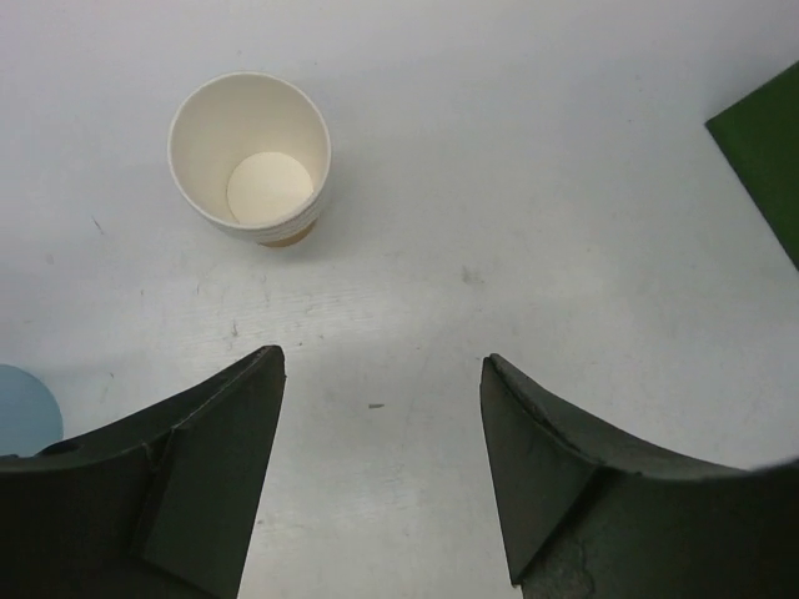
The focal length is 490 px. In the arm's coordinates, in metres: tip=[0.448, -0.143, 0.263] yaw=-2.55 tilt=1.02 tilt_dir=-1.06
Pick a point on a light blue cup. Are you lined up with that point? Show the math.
Light blue cup: pixel (31, 424)
Spot straight below the gripper: (354, 365)
Gap right in the picture ≈ -0.223 m
Gap up in the picture ≈ -0.044 m
Picture right, in the arm's axes = (cos(yaw), sin(yaw)) = (cos(-2.55), sin(-2.55)) = (-0.830, -0.558)
Picture up, in the arm's axes = (-sin(yaw), cos(yaw)) = (0.558, -0.830)
Move = gap right · picture right + gap up · picture up = -0.223 · (-0.830, -0.558) + (-0.044) · (0.558, -0.830) = (0.161, 0.161) m
Target = tip + move = (0.448, -0.143) + (0.161, 0.161) = (0.609, 0.018) m
Distance to move = √(0.161² + 0.161²) = 0.228 m
Lined up (within 0.02 m)? 0.228 ≥ 0.02, so no
